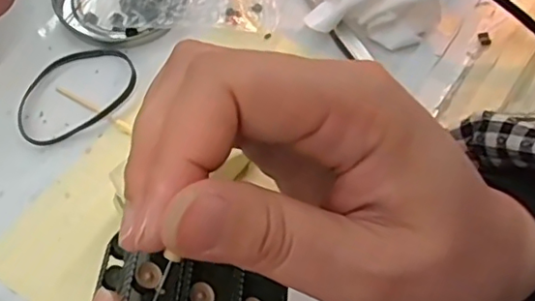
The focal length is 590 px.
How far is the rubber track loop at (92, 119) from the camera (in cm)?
32.4
